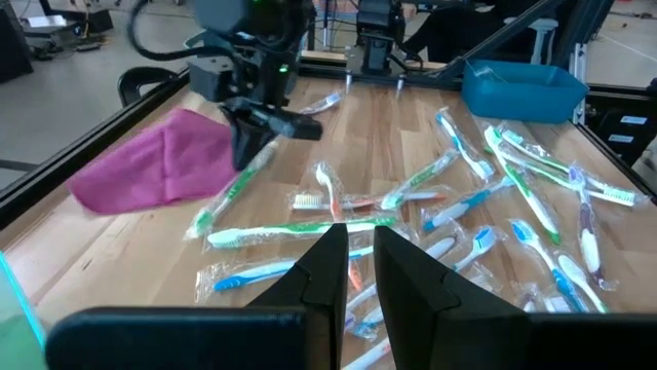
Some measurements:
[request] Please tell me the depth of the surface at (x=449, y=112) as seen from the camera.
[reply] 23.9 inches.
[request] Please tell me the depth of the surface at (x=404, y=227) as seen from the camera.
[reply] 13.7 inches.
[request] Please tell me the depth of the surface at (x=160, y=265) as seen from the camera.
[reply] 12.0 inches.
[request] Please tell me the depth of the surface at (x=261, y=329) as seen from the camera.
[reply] 1.4 inches.
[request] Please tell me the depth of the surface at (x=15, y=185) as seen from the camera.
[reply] 14.1 inches.
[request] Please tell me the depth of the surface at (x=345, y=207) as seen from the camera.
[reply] 14.9 inches.
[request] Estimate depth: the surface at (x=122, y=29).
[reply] 167.4 inches.
